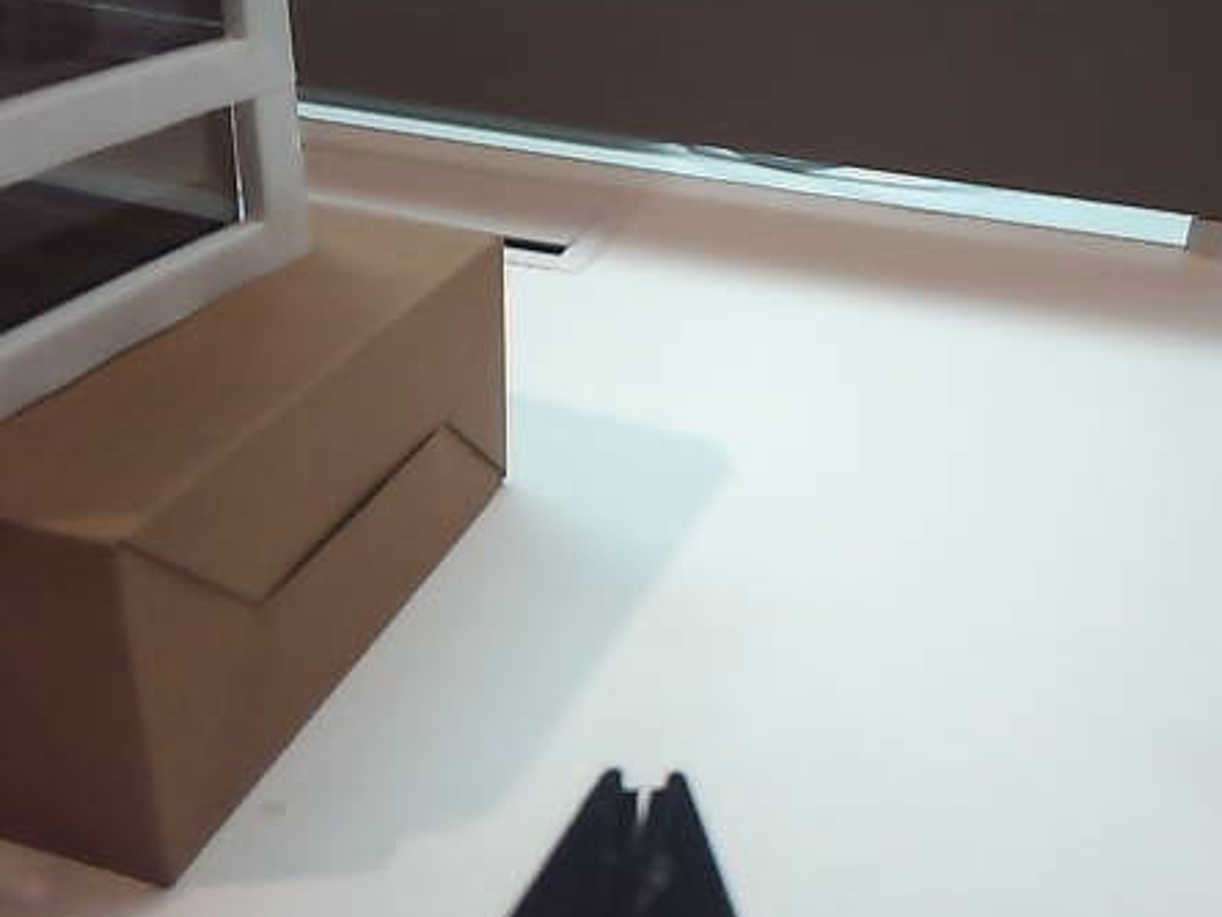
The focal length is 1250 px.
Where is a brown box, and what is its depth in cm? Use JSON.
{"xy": [133, 582], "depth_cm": 24.5}
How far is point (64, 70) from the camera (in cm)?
27.9
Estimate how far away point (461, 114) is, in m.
0.736
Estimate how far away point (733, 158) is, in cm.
72.7
